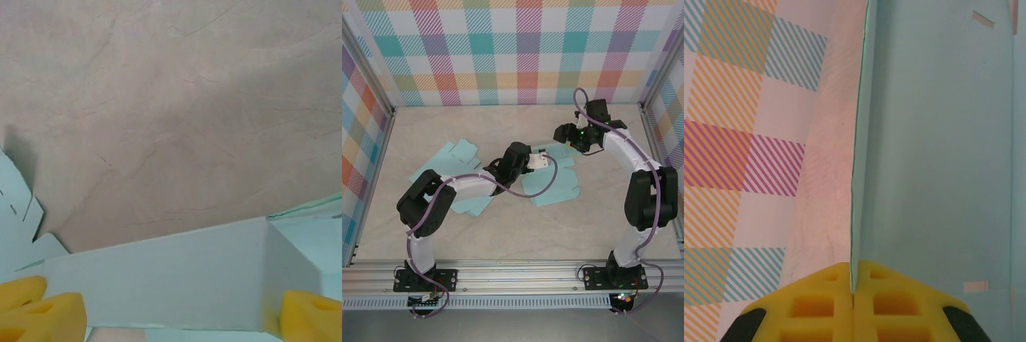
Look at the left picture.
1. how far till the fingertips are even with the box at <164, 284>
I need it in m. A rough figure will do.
0.02 m
